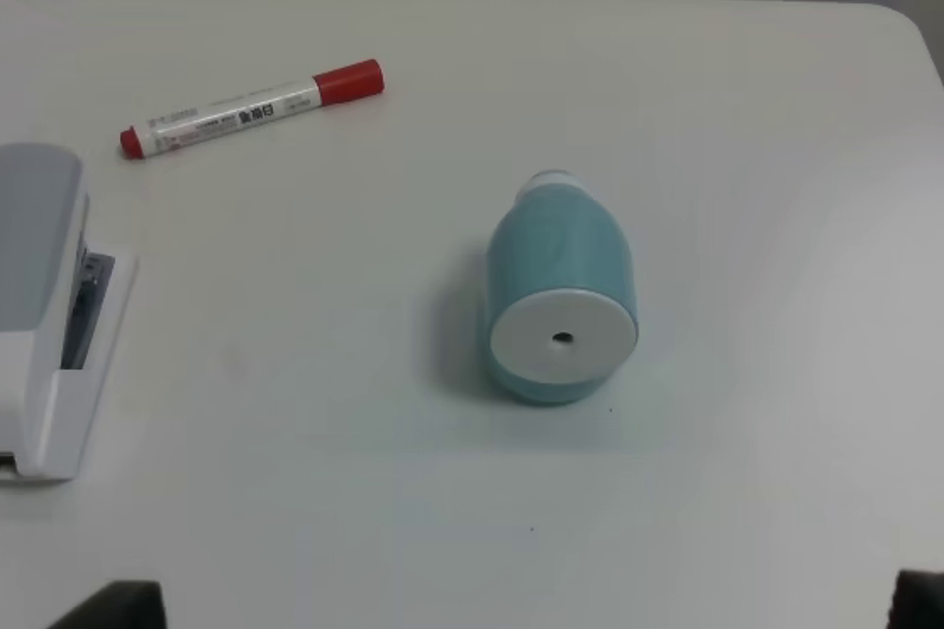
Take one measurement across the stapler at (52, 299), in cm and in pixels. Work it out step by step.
Physical size ≈ 13.8 cm
Endpoints: (52, 146), (52, 478)
Size in the image = 478 - 146 = 332 px
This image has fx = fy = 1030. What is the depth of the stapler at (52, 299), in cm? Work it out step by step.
Depth = focal length · physical size / size in the image = 1030 · 13.8 / 332 = 42.8 cm
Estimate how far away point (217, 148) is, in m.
0.56
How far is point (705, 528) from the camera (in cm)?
43.7
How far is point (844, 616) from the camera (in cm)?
41.7
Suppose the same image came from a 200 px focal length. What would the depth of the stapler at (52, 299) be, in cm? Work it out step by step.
Depth = focal length · physical size / size in the image = 200 · 13.8 / 332 = 8.3 cm
